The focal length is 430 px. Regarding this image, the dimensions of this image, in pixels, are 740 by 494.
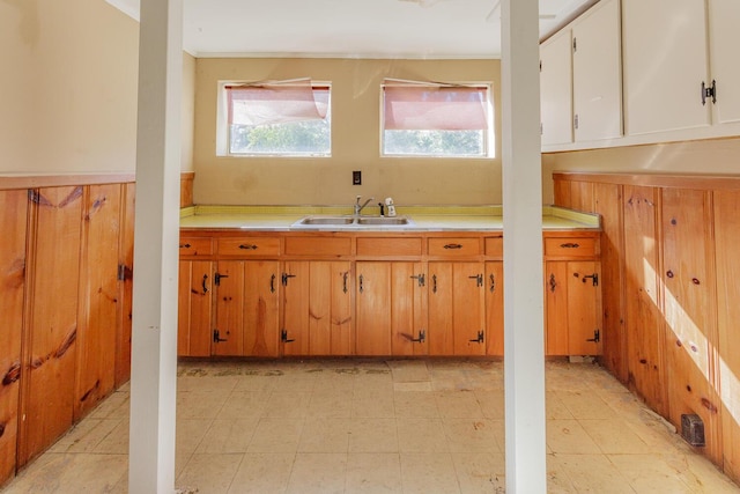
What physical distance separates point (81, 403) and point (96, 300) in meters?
0.51

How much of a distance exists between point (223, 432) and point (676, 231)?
2.33m

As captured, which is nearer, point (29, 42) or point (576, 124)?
point (29, 42)

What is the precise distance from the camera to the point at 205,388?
2.51 metres

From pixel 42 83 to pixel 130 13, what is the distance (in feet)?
3.04

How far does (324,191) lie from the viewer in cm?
347

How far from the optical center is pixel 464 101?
343 centimetres

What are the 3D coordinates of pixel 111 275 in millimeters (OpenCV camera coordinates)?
(-1404, 157, 2359)

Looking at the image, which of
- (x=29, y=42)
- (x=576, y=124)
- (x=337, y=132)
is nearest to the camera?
(x=29, y=42)

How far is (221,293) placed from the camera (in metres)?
2.80

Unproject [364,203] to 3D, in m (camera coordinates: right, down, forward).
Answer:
(-0.04, -0.35, 3.45)

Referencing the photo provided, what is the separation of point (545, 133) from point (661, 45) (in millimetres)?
1124

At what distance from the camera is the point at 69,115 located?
2051mm

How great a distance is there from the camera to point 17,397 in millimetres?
1731

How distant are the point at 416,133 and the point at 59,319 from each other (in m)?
2.65

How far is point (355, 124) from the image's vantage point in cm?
344

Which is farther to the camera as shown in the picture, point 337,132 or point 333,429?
point 337,132

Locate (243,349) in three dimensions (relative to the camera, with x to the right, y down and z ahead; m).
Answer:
(-0.82, 0.66, 2.80)

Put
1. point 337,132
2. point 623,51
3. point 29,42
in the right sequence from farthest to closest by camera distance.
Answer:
point 337,132, point 623,51, point 29,42

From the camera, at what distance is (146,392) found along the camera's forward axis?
1.42 m

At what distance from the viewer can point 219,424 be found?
2.12m

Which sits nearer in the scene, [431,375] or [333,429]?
[333,429]

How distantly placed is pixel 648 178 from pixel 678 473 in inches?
53.8
